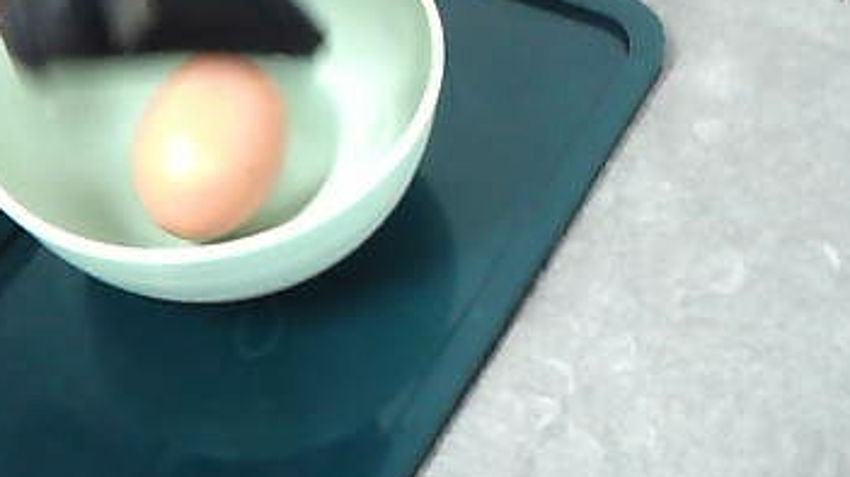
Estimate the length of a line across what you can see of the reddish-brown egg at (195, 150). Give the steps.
Actual size ≈ 4.4 cm
Opposite edges: (129, 150), (284, 150)
Apparent size = 284 − 129 = 155 px
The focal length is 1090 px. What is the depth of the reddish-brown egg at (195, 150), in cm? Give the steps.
Depth = focal length × actual size / apparent size = 1090 × 4.4 / 155 = 30.9 cm
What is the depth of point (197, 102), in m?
0.304
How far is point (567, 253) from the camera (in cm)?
33.2
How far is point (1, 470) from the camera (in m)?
0.303
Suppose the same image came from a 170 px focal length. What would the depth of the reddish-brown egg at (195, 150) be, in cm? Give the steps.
Depth = focal length × actual size / apparent size = 170 × 4.4 / 155 = 4.8 cm
